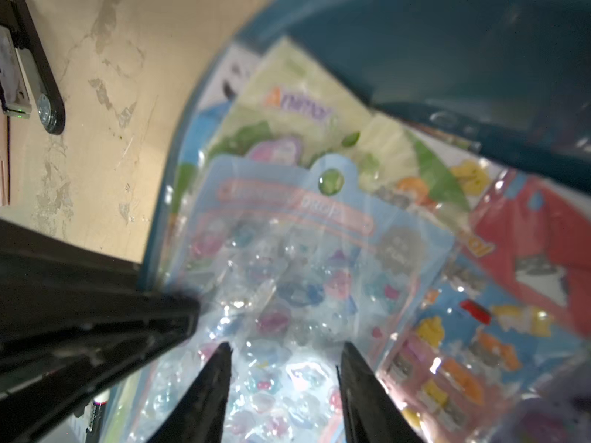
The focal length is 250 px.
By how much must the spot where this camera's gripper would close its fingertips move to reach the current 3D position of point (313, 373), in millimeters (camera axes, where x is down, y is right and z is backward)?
(13, 11, -17)

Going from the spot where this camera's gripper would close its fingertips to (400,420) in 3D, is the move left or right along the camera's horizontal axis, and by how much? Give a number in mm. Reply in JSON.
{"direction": "right", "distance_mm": 29}

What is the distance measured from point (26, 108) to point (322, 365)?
1.107 ft

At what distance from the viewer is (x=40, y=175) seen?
28.8 cm

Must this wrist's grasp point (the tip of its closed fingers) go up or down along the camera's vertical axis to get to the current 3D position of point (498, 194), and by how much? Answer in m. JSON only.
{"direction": "up", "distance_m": 0.058}

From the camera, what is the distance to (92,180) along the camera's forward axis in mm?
229

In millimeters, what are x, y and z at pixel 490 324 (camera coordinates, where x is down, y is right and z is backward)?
(34, 69, -92)

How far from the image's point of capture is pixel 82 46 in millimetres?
213

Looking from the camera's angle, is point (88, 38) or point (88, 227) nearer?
point (88, 38)

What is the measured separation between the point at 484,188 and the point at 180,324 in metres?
0.112

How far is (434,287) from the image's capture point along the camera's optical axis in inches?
3.79

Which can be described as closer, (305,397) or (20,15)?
(305,397)

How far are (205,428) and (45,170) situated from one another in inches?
14.22

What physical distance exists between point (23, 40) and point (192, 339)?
1.160 ft

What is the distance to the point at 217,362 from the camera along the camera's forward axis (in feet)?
0.264

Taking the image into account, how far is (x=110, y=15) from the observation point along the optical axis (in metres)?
0.188

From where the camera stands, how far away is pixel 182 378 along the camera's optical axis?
0.338 feet

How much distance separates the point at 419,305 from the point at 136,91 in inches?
8.87

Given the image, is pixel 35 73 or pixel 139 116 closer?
pixel 139 116

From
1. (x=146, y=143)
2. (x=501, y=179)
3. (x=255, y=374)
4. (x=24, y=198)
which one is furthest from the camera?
(x=24, y=198)

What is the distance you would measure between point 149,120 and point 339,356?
192 millimetres

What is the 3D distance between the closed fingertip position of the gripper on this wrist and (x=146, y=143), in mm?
177

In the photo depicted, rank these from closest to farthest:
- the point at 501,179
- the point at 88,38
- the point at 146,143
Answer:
the point at 501,179, the point at 146,143, the point at 88,38

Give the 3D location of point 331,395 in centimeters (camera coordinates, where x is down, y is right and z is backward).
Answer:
(7.2, 1.6, -11.2)

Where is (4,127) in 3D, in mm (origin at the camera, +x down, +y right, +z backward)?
(-117, -389, -315)

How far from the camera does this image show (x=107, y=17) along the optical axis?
0.191 metres

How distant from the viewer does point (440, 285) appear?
9.6 centimetres
